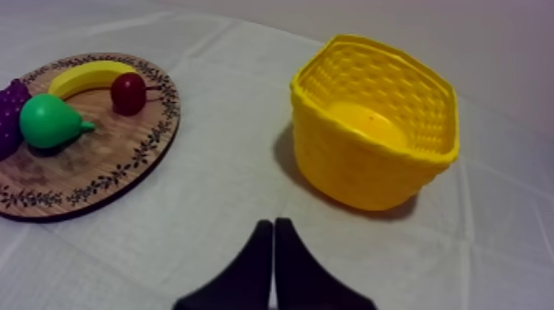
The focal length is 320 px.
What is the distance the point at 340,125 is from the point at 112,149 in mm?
243

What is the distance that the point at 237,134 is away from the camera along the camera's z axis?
1.255 feet

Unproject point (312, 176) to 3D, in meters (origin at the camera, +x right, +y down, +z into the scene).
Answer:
(0.027, 0.021, 0.332)

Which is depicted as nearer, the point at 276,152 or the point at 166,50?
the point at 276,152

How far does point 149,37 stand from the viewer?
504 millimetres

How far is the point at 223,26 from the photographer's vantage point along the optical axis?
1.891 feet

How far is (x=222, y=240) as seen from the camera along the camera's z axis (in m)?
0.283

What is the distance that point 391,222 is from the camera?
339mm

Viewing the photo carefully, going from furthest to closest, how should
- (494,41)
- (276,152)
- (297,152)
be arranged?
1. (494,41)
2. (276,152)
3. (297,152)

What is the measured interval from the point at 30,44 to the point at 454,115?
2.305 feet

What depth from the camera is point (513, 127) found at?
588mm

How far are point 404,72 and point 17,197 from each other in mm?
502

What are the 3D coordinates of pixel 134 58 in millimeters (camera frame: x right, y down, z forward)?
(-231, -150, 435)

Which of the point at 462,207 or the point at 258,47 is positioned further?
the point at 258,47

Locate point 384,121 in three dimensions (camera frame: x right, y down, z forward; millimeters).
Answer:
(146, -52, 459)

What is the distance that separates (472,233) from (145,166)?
39.3cm

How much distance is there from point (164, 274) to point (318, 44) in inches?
20.12

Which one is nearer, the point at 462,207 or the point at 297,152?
the point at 297,152

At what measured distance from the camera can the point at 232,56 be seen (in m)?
0.504

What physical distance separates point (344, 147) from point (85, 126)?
288mm

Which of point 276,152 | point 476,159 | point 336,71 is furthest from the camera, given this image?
point 476,159

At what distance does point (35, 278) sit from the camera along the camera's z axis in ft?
0.669

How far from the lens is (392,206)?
1.084 feet
